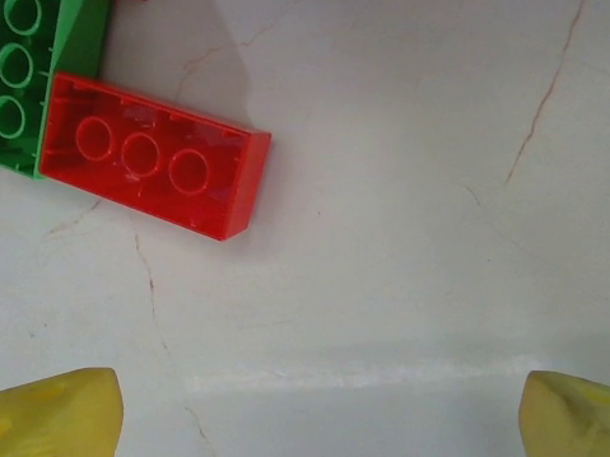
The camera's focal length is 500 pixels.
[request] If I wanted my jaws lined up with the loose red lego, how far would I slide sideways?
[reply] left 0.048 metres
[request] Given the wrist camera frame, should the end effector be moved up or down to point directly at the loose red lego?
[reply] up
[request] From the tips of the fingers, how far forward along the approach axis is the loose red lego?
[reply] 0.065 metres
